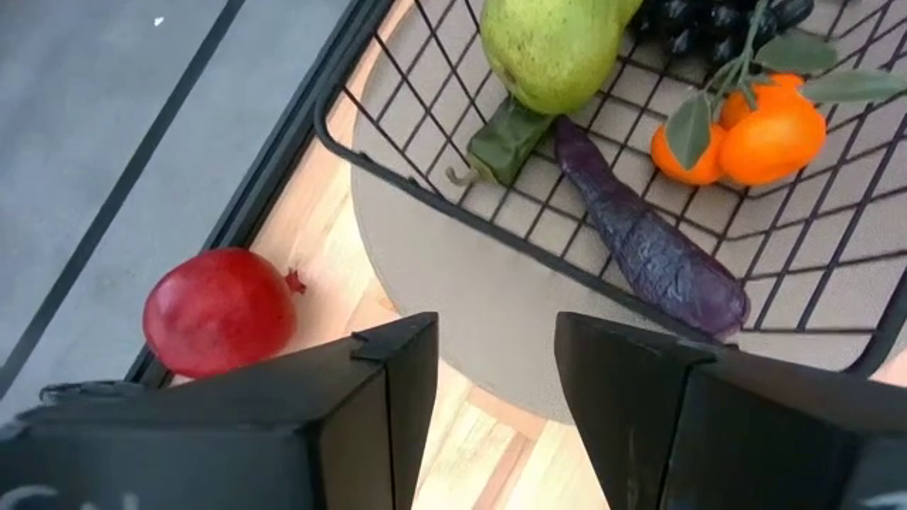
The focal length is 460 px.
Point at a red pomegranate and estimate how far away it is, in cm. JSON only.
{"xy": [220, 312], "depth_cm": 24.9}
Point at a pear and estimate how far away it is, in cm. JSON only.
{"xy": [550, 51], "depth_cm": 23.2}
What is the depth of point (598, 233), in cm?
29.5
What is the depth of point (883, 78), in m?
0.218
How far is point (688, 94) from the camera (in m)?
0.301
